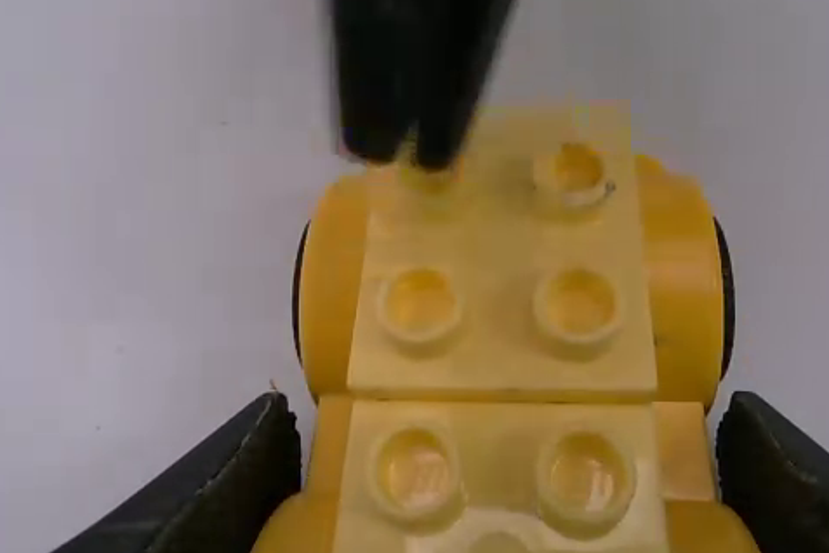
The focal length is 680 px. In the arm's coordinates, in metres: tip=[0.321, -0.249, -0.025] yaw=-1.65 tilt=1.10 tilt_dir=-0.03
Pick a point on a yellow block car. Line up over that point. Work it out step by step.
Yellow block car: at (504, 348)
Spot straight below the gripper: (496, 435)
Error right in the picture ≈ 0.004 m
Error up in the picture ≈ -0.002 m
Picture right, in the arm's axes = (cos(yaw), sin(yaw)) = (cos(-1.65), sin(-1.65)) = (-0.079, -0.997)
Picture up, in the arm's axes = (-sin(yaw), cos(yaw)) = (0.997, -0.079)
Move = error right × picture right + error up × picture up = 0.004 × (-0.079, -0.997) + (-0.002) × (0.997, -0.079) = (-0.002, -0.004) m
Target = tip + move = (0.321, -0.249) + (-0.002, -0.004) = (0.319, -0.253) m
Distance to move = √((-0.002)² + (-0.004)²) = 0.004 m
Lined up to begin with (within 0.02 m)? 0.004 < 0.02, so yes
